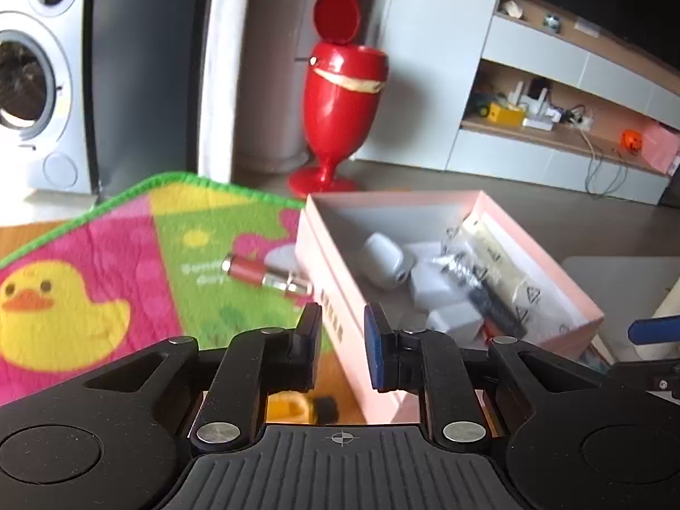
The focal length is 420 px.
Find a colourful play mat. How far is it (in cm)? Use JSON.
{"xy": [77, 267], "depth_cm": 30.7}
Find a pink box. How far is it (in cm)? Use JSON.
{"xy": [551, 283], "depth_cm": 33.8}
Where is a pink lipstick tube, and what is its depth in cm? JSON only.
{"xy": [264, 275], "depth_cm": 33.5}
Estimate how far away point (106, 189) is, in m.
1.264
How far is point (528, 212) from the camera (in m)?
1.762
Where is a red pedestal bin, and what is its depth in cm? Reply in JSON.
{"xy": [339, 94], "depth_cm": 119.9}
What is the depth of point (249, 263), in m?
0.340
